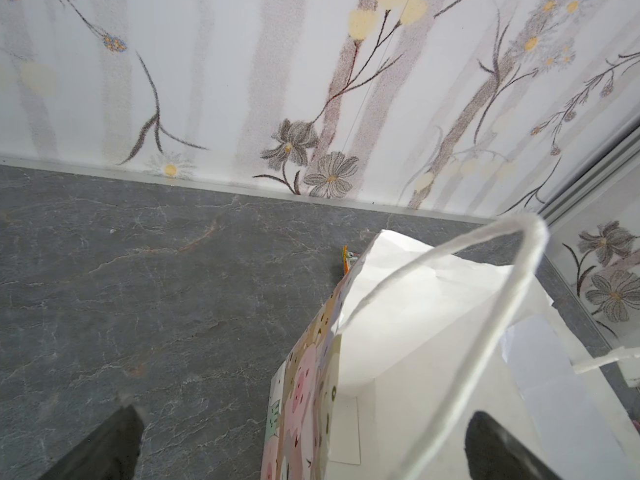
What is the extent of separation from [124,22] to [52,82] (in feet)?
0.41

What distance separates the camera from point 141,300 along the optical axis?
383mm

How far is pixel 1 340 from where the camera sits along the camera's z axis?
0.31m

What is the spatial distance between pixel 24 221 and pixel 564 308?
0.92 meters

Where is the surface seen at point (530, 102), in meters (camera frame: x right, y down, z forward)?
(0.378, -0.233, 0.613)

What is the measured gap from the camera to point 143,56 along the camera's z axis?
1.329 feet

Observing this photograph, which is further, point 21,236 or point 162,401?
point 21,236

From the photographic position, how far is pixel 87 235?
0.41 meters

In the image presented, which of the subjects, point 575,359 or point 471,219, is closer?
point 575,359

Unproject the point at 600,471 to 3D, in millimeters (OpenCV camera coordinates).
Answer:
(147, 115, 182)

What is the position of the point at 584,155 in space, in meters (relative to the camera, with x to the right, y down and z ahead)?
(0.582, -0.175, 0.756)

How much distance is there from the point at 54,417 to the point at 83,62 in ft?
1.24

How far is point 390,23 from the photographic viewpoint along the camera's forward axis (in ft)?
1.49

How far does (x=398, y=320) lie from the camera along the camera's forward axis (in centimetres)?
27.2

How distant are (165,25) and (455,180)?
59.2 cm

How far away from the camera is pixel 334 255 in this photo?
0.54m

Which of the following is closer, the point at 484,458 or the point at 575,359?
the point at 484,458

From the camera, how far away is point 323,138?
56.1cm

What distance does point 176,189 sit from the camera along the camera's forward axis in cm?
50.4

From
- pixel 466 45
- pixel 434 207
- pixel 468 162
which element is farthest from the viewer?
pixel 434 207

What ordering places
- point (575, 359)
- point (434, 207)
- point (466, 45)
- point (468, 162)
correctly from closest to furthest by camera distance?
1. point (575, 359)
2. point (466, 45)
3. point (468, 162)
4. point (434, 207)

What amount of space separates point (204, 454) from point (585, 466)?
302mm

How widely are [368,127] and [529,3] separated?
0.27m
